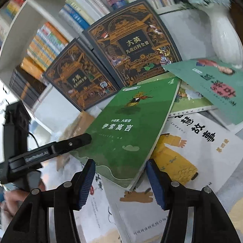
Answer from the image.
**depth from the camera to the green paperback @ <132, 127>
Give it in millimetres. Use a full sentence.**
The green paperback @ <132, 127> appears at a camera distance of 174 mm.

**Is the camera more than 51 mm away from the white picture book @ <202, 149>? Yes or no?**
Yes

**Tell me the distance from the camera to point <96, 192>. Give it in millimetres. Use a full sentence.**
From the viewpoint of this photo, point <96, 192> is 140 mm away.

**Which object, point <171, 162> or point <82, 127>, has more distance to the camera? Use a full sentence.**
Out of point <171, 162> and point <82, 127>, the one further from the camera is point <82, 127>.

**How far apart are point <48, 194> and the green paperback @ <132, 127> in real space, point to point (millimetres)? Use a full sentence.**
The distance of point <48, 194> from the green paperback @ <132, 127> is about 141 mm.

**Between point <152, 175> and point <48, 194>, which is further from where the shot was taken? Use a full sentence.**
Out of point <48, 194> and point <152, 175>, the one further from the camera is point <152, 175>.

